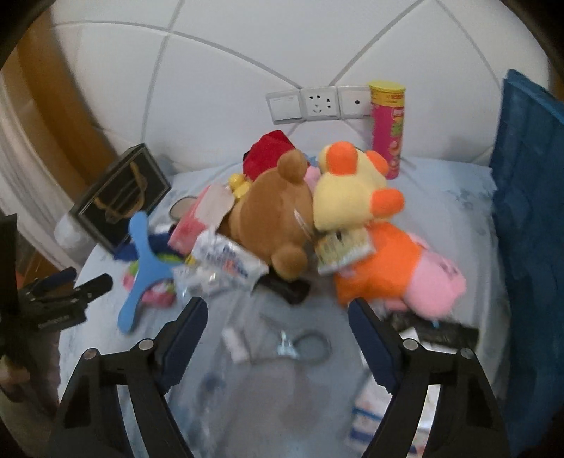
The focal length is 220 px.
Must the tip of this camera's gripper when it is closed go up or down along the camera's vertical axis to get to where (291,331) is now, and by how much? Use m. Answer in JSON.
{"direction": "down", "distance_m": 0.091}

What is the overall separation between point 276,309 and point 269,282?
0.04 metres

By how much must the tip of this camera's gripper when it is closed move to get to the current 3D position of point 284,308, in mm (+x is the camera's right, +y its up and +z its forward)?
(8, -63, 178)

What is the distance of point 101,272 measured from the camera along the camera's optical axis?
0.47 m

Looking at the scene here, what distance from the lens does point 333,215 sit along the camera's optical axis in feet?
0.77

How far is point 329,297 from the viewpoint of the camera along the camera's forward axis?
300 millimetres

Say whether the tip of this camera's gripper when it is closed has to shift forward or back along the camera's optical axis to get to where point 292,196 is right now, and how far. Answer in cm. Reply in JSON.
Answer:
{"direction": "forward", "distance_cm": 11.3}

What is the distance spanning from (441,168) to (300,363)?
51.4cm

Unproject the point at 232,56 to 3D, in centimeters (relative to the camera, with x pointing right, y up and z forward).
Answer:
(-10.4, 41.4, 35.3)

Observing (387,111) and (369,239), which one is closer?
(369,239)

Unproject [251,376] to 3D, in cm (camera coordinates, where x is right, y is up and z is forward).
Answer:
(-3.7, -18.7, 25.4)

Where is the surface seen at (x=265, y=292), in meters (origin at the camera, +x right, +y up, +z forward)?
(-0.020, -0.081, 0.330)

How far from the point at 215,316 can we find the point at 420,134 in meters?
0.60

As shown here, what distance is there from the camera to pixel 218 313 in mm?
324

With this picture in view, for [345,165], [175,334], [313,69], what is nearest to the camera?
[175,334]

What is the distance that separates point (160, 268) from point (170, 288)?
4.5 cm

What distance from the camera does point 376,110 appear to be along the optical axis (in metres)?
0.31

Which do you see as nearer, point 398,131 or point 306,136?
point 398,131

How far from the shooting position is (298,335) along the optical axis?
278 mm

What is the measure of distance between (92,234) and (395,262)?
63.4 cm

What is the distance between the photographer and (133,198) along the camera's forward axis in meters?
0.49

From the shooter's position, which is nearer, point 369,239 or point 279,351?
point 369,239

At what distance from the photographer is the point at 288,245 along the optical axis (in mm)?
238

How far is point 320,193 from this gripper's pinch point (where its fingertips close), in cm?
15.2

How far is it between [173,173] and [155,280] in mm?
472

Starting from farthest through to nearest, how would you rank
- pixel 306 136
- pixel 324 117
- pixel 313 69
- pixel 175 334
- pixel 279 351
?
pixel 306 136 → pixel 324 117 → pixel 313 69 → pixel 279 351 → pixel 175 334

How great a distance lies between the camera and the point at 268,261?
269 mm
